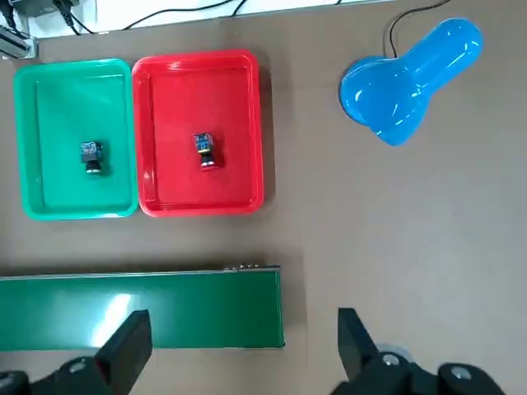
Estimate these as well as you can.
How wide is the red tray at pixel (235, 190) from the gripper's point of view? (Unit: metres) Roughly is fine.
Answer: 0.26m
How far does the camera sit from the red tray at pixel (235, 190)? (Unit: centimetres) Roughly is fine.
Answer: 68cm
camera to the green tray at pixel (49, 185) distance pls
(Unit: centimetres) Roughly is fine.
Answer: 71cm
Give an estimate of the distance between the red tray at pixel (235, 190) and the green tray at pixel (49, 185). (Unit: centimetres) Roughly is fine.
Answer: 42cm
